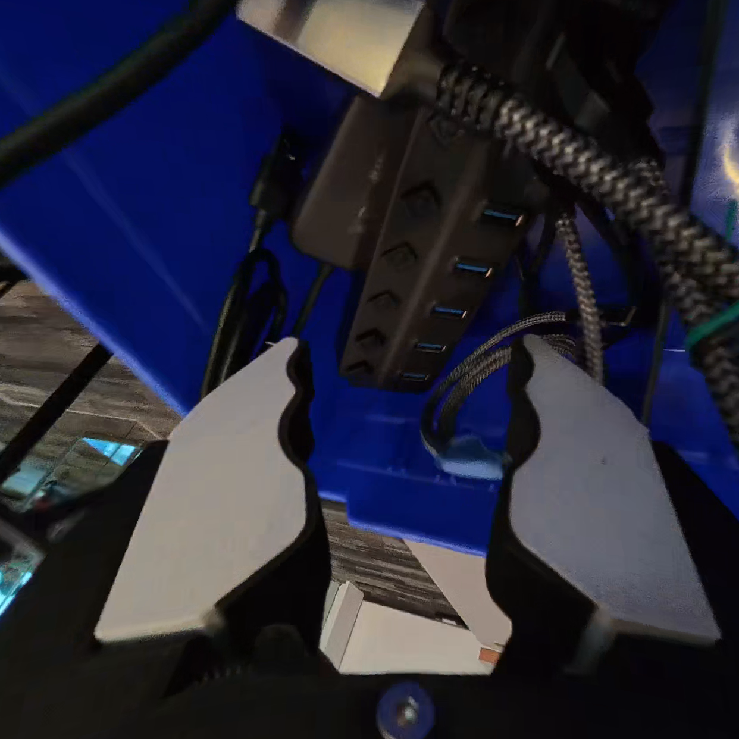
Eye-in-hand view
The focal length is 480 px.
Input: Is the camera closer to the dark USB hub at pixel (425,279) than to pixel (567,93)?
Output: no
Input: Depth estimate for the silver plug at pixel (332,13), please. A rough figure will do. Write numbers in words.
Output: eight centimetres
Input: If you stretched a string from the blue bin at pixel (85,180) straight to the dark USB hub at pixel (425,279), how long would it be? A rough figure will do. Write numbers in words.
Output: ten centimetres
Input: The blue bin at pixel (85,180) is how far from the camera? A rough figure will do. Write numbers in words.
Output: thirteen centimetres
